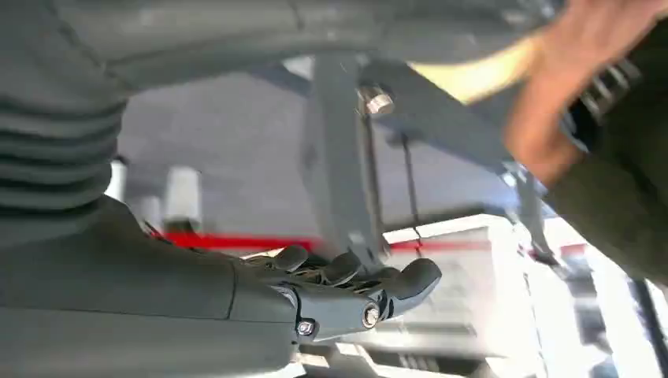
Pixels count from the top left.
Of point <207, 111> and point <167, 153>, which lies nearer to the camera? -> point <207, 111>
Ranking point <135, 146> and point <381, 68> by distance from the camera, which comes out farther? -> Point <135, 146>.
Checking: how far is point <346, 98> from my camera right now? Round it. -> Estimated at 1.5 meters.
